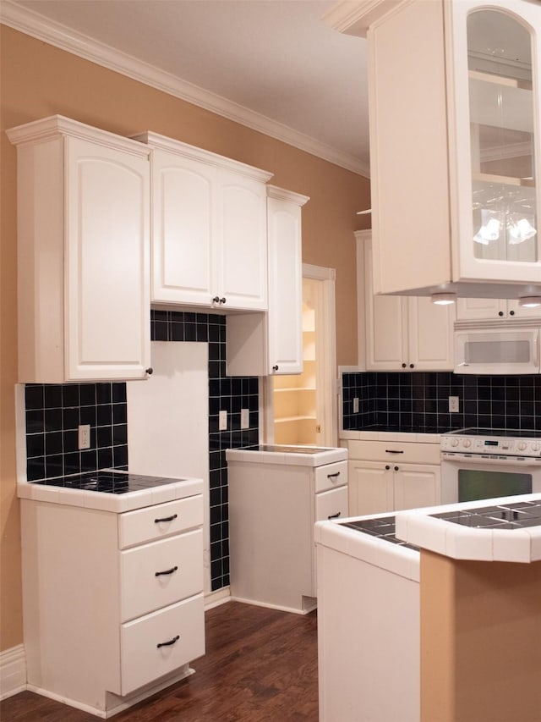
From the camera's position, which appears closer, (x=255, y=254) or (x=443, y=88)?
(x=443, y=88)

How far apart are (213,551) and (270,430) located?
0.87m

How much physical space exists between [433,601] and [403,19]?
60.6 inches

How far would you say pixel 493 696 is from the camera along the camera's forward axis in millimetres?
1732

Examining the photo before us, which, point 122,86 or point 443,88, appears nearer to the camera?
point 443,88

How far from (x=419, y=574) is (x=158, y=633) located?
1.62 meters

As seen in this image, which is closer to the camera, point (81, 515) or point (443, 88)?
point (443, 88)

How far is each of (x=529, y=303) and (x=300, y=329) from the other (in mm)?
2469

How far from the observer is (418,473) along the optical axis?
506 cm

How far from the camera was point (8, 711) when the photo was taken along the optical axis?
2.93m

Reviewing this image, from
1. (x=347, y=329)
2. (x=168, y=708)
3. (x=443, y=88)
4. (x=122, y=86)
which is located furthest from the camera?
(x=347, y=329)

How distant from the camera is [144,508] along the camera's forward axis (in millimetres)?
2998

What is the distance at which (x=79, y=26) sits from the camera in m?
3.35

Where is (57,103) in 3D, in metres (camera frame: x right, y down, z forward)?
(-1.01, -1.21, 3.37)

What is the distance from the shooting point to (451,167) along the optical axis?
1.84 m

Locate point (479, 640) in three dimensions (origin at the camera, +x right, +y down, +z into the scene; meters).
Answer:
(0.50, 0.66, 1.70)

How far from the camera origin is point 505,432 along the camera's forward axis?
4.90m

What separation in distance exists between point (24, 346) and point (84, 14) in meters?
1.53

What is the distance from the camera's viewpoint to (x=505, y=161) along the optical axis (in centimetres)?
192

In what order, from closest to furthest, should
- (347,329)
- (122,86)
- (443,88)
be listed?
1. (443,88)
2. (122,86)
3. (347,329)

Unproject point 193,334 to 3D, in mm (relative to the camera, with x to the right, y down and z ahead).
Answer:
(-444, -152, 4145)

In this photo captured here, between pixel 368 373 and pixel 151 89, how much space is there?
3.00 metres

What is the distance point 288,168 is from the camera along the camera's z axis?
16.2 feet
